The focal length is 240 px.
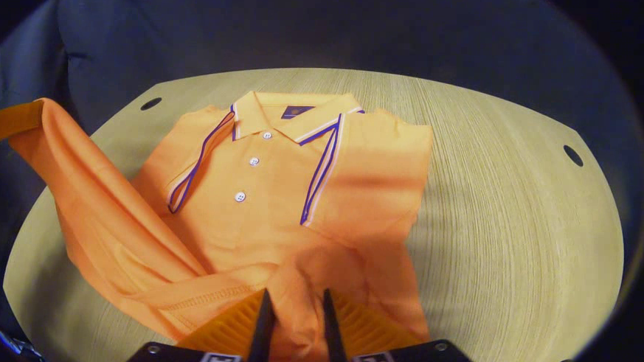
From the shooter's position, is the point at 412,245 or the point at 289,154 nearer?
the point at 412,245

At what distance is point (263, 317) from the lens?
0.312 feet

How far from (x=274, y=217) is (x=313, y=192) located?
0.035m

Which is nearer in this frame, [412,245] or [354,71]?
[412,245]

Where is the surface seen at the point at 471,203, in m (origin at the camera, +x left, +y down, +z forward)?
(-0.133, 0.020, 0.178)

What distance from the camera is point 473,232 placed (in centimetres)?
15.8

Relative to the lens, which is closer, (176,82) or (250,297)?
(250,297)

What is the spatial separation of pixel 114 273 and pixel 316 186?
7.28 inches

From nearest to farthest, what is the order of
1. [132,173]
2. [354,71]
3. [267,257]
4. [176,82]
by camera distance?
[267,257] → [132,173] → [354,71] → [176,82]

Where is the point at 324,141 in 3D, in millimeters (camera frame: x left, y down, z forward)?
(-3, -44, 231)

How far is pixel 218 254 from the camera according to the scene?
15.1 centimetres

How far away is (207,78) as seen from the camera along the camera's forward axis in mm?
442

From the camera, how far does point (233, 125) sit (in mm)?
259

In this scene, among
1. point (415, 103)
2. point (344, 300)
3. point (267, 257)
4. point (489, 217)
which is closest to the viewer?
point (344, 300)

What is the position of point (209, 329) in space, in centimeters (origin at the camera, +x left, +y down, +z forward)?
(4.8, 7.5, 7.7)

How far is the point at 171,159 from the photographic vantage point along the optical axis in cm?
21.9

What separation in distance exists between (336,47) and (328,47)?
13 mm

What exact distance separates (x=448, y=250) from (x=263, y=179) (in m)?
0.162

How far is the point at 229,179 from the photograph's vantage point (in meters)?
0.199

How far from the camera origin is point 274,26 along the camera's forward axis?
34.2 cm

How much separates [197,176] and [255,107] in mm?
132

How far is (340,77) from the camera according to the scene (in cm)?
37.3

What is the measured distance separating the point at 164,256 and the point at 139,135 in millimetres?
291
